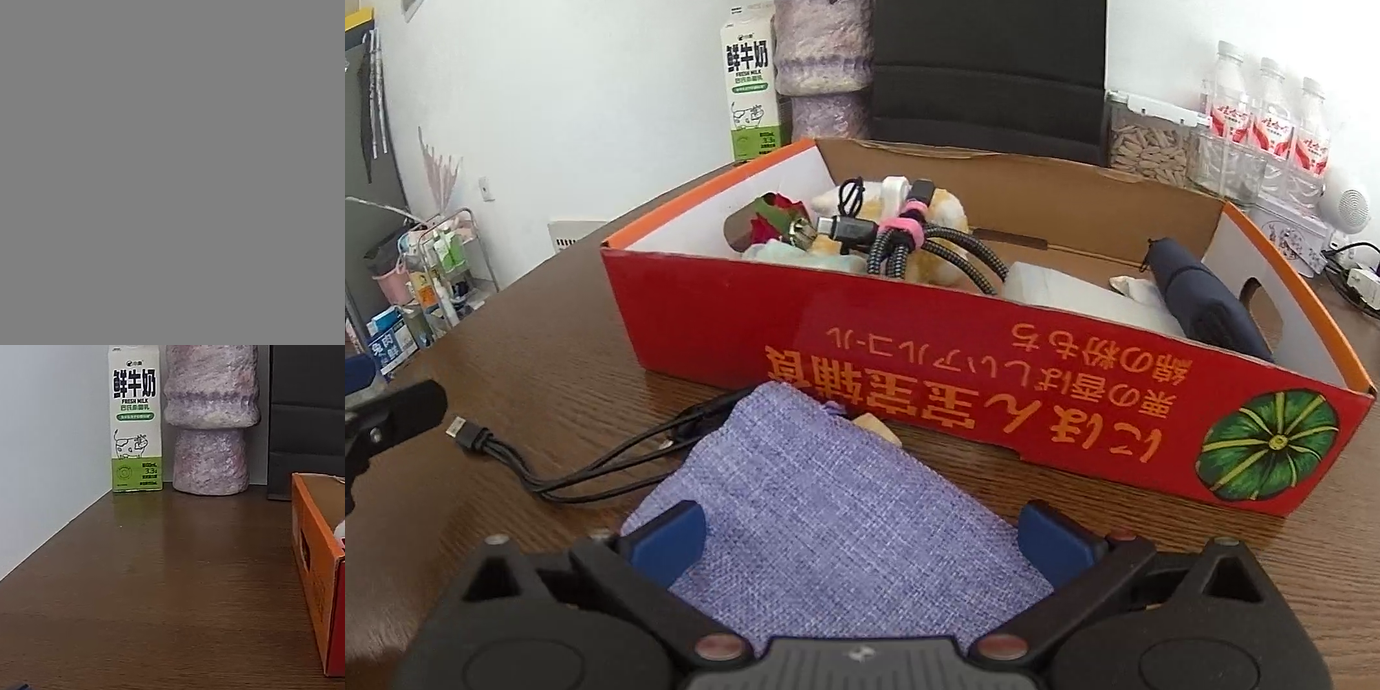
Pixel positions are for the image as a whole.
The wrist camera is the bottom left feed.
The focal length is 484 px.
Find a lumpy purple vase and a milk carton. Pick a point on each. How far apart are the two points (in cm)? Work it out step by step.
Lumpy purple vase: pixel (209, 408), depth ≈ 60.5 cm
Milk carton: pixel (134, 411), depth ≈ 64.6 cm
Difference in the image plane ≈ 10.4 cm
Depth difference = 64.6 - 60.5 = 4.1 cm
Straight-line distance = √(difference in the image plane² + depth difference²) = √(10.4² + 4.1²) = 11.2 cm
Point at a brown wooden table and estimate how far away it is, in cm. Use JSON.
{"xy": [129, 601], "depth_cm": 36.2}
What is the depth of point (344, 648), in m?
0.255
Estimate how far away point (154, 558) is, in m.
0.443
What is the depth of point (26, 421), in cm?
77.7
